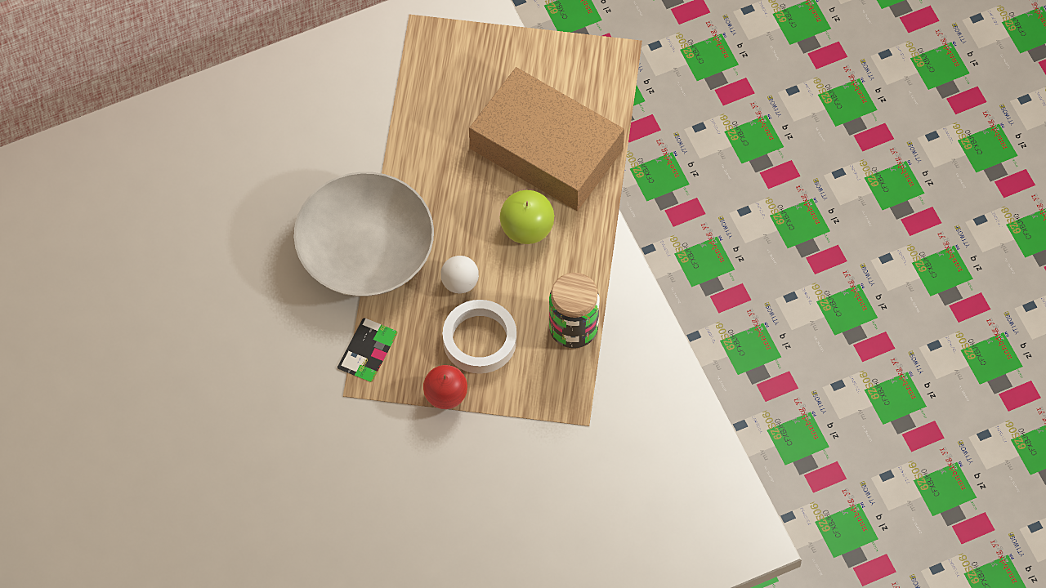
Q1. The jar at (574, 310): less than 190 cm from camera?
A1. no

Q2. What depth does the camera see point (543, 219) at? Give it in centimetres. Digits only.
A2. 474

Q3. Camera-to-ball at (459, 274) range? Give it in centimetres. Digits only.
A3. 471

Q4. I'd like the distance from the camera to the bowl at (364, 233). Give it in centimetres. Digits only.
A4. 480

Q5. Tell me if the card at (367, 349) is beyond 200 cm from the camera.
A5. yes

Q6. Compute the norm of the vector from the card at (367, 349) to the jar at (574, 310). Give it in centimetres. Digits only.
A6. 31

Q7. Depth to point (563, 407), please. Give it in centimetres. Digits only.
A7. 468

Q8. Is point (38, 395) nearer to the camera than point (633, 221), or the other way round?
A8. point (38, 395)

